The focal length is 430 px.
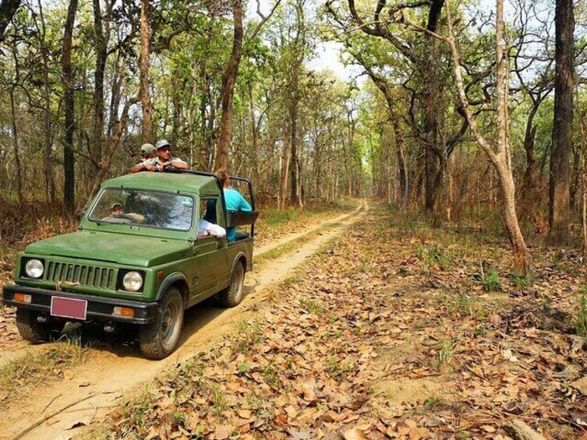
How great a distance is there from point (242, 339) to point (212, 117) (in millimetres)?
21020

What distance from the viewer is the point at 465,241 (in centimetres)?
1247

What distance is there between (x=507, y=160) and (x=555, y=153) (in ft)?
12.4

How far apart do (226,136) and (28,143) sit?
65.2 feet

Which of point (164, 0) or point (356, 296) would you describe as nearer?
point (356, 296)

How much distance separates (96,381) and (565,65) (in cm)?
1223

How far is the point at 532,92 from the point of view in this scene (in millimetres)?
18943

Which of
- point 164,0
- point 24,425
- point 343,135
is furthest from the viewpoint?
point 343,135

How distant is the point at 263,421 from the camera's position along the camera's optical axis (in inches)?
151

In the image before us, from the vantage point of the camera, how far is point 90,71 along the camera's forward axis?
26215 mm

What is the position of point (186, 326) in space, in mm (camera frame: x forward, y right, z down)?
(6298, -1576, 1577)

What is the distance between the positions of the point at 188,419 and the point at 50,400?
1370 millimetres

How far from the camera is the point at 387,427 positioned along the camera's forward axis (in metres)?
3.61

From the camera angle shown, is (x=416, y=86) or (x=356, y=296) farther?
(x=416, y=86)

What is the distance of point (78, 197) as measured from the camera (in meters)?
19.4

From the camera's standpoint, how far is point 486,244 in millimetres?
12260

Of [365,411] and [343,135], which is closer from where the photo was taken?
[365,411]

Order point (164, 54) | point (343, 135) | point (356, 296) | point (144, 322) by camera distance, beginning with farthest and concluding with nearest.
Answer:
point (343, 135) → point (164, 54) → point (356, 296) → point (144, 322)

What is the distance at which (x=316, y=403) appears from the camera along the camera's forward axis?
14.0ft

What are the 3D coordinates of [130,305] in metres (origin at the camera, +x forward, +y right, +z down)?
(4.45, -1.70, 0.89)

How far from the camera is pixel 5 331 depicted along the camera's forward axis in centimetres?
570

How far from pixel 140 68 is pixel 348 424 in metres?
11.4

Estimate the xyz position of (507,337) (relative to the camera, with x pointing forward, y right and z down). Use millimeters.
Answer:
(5150, 2580, 1422)
